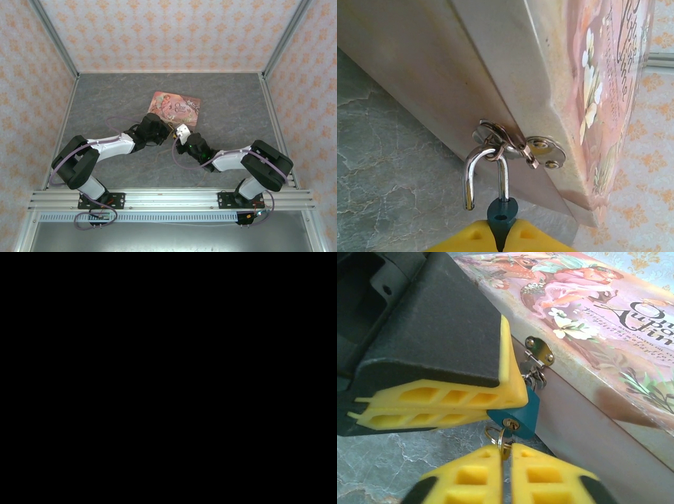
(1) Sideways distance, fingertips to the tin located at (487,55) (millimeters)?
Solution: 3 mm to the left
(2) Measure how far the tin located at (487,55) sits above or below the gripper's centerline in the wrist view. (Unit: millimeters)
Solution: 65 mm up
(3) Say how far the tool tip is from the padlock located at (501,212). (Unit: millimeters)
Solution: ~11 mm
